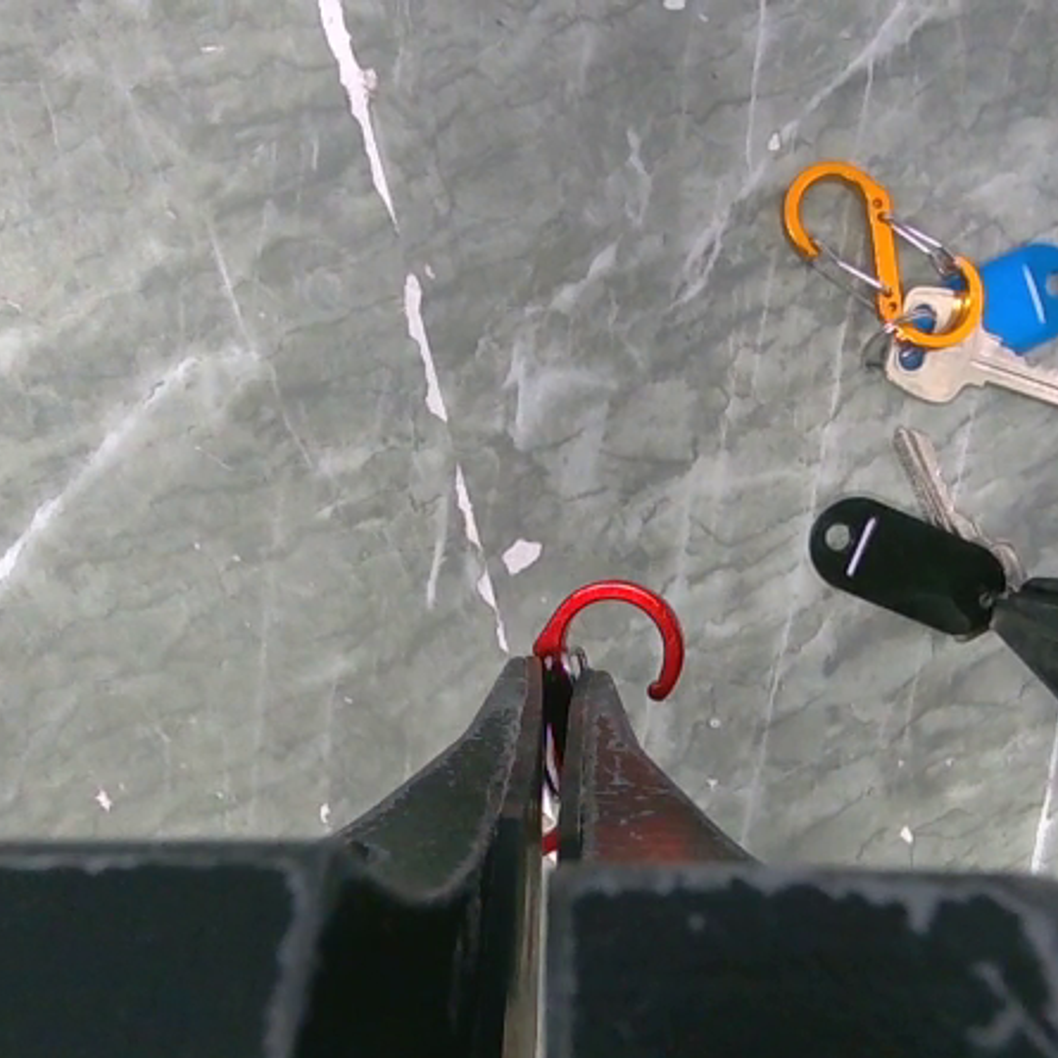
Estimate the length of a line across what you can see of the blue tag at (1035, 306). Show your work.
True size ≈ 2.2 cm
Endpoints: (1011, 253), (1050, 339)
Size in the image = √((1050 - 1011)² + (339 - 253)²) = 94 px
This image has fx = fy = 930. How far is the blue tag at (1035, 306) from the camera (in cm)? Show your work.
Distance from the camera = focal length · true size / size in the image = 930 · 2.2 / 94 = 21.8 cm
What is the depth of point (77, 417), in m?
0.189
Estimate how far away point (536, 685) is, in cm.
12.8
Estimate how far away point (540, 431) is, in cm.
20.3
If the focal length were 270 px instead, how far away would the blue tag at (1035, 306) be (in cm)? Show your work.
Distance from the camera = focal length · true size / size in the image = 270 · 2.2 / 94 = 6.3 cm
